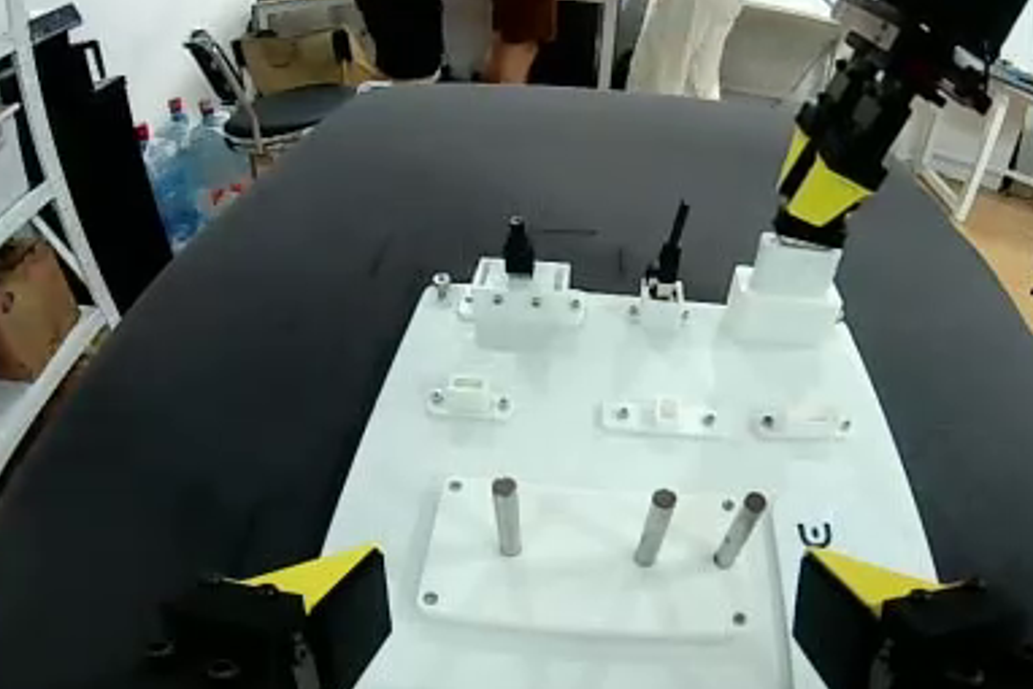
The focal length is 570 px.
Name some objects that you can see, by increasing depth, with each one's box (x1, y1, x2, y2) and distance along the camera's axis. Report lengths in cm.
metal peg: [492, 476, 522, 557]; 17.4 cm
metal peg: [714, 492, 768, 570]; 17.5 cm
metal peg: [633, 489, 676, 567]; 17.5 cm

